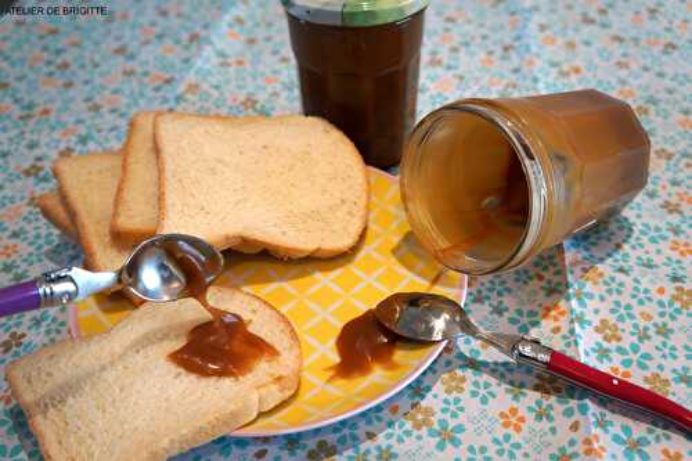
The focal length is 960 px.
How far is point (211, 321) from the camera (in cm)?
42.6
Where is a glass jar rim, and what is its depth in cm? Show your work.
Position in the image: (526, 166)
Opposite edges: (458, 101), (529, 254)
Span in pixels = sqrt((529 - 458)^2 + (254 - 101)^2) = 169 px
True span: about 7.2 cm
Depth = focal length * true span / span in pixels = 960 * 7.2 / 169 = 40.9 cm
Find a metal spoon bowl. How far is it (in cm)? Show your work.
Position in the image: (165, 269)
Opposite edges: (121, 280), (217, 251)
Span in pixels = sqrt((217 - 121)^2 + (280 - 251)^2) = 100 px
True span: about 4.5 cm
Depth = focal length * true span / span in pixels = 960 * 4.5 / 100 = 43.2 cm
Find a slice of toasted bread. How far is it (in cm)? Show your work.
Position in the image: (262, 183)
Opposite edges: (159, 164), (367, 205)
Span in pixels = sqrt((367 - 159)^2 + (205 - 164)^2) = 212 px
True span: about 10.7 cm
Depth = focal length * true span / span in pixels = 960 * 10.7 / 212 = 48.5 cm
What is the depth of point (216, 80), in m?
0.62
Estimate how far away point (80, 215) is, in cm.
47.9
